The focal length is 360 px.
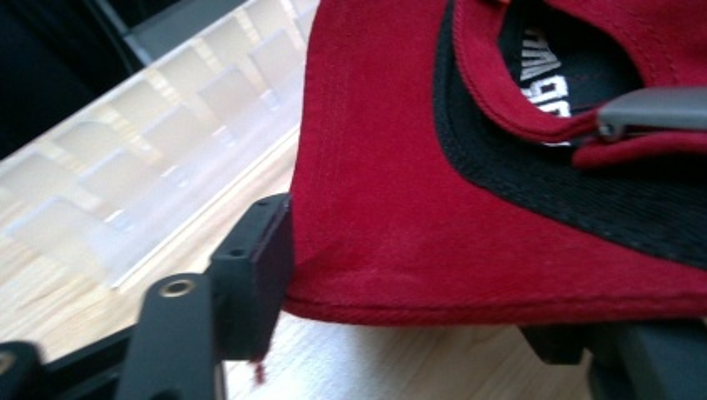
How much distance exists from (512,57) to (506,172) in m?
0.084

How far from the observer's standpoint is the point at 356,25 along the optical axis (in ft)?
0.691

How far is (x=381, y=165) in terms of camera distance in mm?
178

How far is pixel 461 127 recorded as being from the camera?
0.547 ft

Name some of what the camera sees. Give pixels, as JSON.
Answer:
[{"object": "clear plastic compartment tray", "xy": [140, 157]}]

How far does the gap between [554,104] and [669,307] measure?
5.25 inches

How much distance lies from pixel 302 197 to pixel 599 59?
0.157m

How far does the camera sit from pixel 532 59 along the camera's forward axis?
182 millimetres

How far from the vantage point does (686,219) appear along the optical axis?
8.2cm

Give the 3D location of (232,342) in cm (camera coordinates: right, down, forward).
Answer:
(-2.6, 3.1, 7.8)

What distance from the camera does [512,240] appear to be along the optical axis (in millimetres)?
97

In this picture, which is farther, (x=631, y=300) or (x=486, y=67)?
(x=486, y=67)

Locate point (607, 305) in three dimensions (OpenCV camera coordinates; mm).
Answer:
(47, 20, 67)

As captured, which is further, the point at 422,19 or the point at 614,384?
the point at 422,19

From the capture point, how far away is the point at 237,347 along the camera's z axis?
3.11 inches

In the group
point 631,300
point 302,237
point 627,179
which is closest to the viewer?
point 631,300

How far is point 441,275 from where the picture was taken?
9.4cm

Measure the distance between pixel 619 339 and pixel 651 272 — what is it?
0.016 metres
